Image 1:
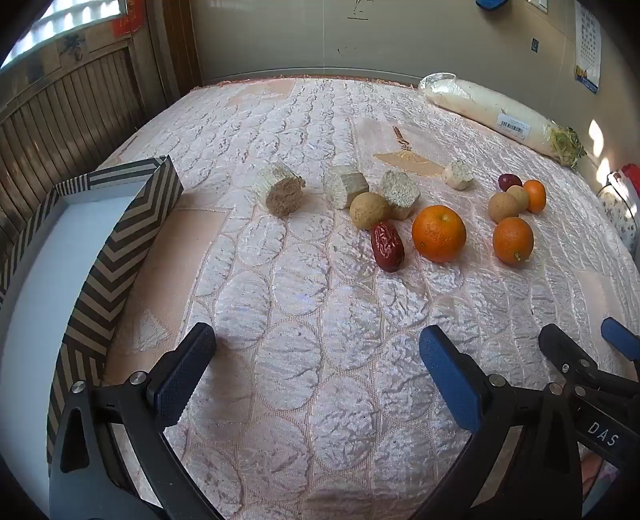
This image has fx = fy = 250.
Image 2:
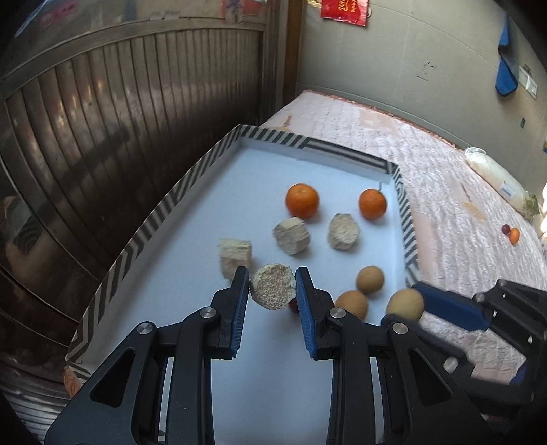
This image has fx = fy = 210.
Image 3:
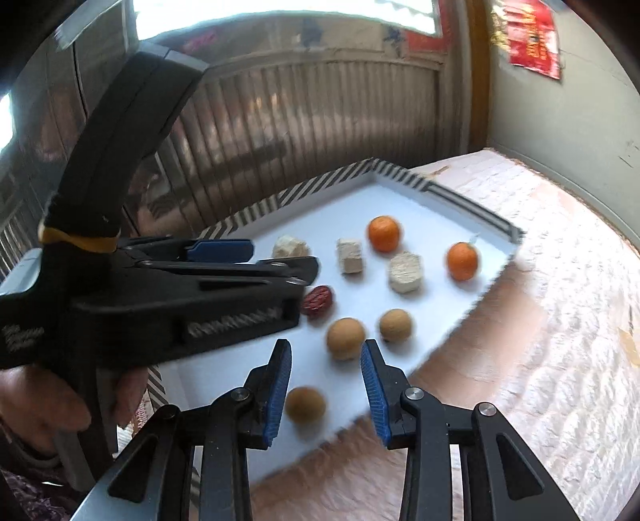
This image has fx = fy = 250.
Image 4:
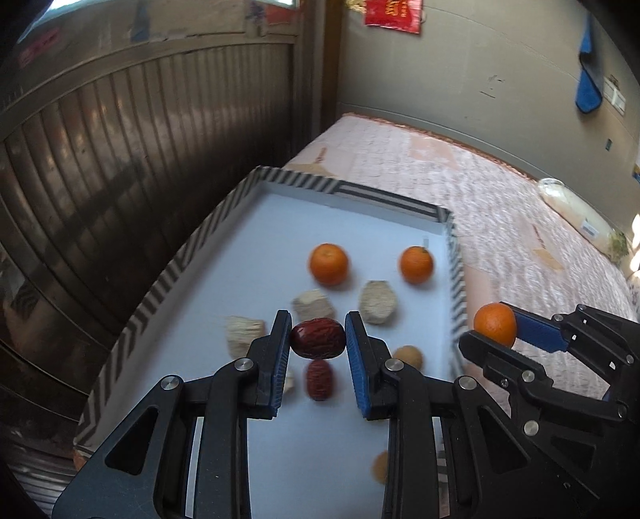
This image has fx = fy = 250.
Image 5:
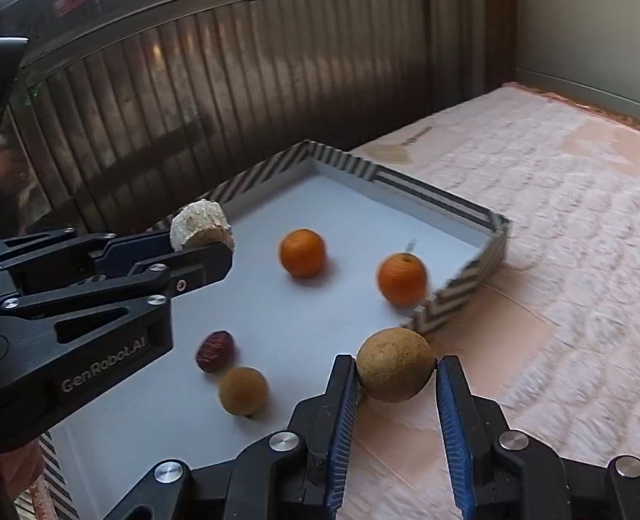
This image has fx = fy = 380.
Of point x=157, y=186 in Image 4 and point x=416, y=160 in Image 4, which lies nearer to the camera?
Point x=157, y=186 in Image 4.
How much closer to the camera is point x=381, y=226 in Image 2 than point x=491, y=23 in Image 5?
0.384 metres.
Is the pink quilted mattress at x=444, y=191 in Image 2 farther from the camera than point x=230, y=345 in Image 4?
Yes.
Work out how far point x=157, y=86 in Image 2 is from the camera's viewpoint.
Roughly 0.227 metres.
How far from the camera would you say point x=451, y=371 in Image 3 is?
Roughly 0.143 metres.
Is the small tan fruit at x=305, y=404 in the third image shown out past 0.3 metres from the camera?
No.
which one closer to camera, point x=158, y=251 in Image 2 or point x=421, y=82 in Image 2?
Point x=158, y=251 in Image 2.
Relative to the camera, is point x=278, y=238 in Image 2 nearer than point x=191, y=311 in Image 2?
No.
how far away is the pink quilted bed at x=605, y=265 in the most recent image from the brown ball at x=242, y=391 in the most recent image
Roughly 0.264 metres.
